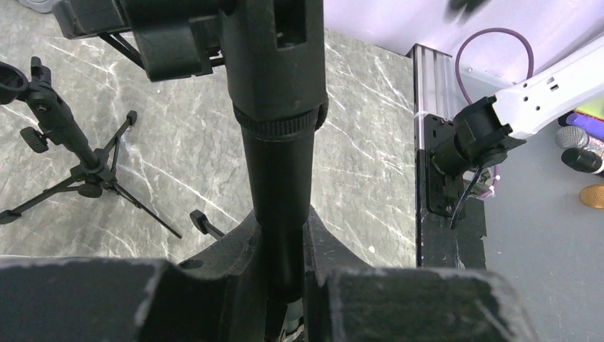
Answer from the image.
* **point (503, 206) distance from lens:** 0.55 meters
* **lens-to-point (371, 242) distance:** 0.45 meters
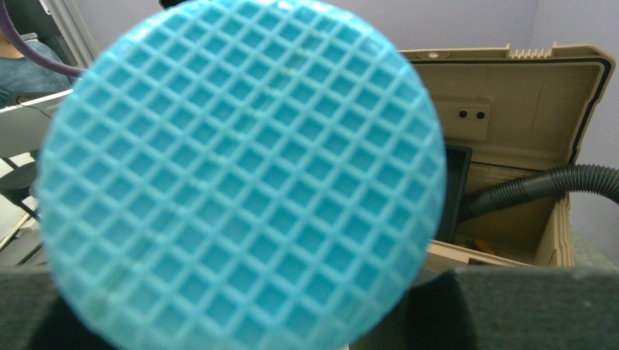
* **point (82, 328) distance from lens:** 0.06 meters
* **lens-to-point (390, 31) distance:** 0.73 meters
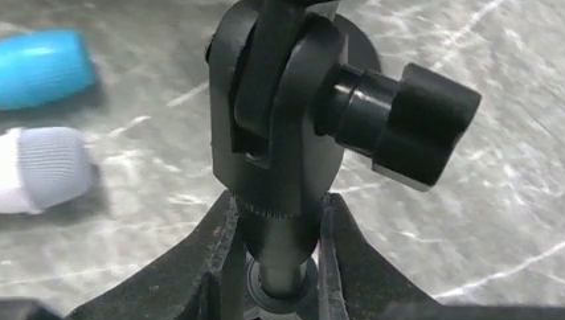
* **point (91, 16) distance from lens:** 0.41 meters
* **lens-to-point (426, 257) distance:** 0.35 meters
